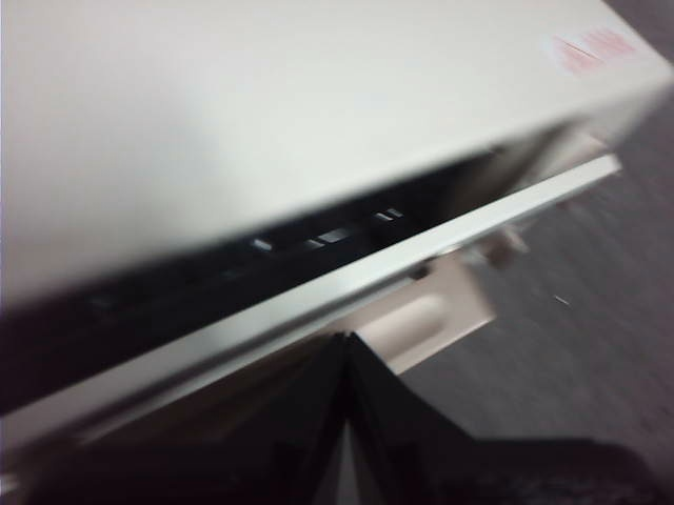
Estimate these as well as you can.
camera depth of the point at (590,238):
42.9 cm
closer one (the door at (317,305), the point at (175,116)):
The door at (317,305)
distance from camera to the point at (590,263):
41.5 cm
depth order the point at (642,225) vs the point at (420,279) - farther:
The point at (642,225)
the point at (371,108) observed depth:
16.1 cm
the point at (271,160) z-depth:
14.2 cm
